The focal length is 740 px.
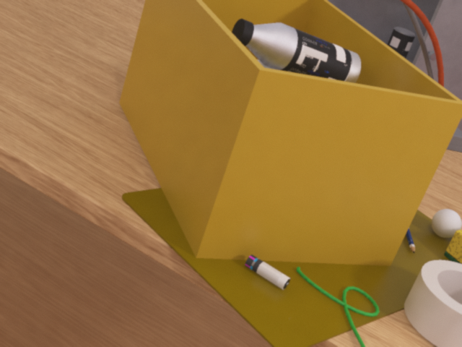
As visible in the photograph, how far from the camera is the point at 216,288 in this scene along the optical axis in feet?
2.481

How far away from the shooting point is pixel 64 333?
1.707 meters

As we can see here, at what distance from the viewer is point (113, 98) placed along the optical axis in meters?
1.107

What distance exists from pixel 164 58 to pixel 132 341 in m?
0.991

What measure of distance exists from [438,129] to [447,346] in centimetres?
23.3

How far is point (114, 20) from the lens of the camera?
4.729 ft

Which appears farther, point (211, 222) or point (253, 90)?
point (211, 222)

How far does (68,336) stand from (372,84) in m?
1.051

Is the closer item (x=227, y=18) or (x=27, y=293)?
(x=227, y=18)

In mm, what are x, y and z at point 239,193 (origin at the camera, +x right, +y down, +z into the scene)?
(9, 21, 768)

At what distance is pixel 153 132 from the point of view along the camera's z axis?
0.949 meters

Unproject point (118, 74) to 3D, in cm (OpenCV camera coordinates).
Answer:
(-18.2, -16.1, 120.1)

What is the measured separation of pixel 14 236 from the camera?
197.4cm

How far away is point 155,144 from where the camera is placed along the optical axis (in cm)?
93.7

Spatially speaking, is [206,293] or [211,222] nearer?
[211,222]

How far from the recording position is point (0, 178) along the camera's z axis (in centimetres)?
220.3

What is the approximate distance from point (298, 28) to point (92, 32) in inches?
16.48
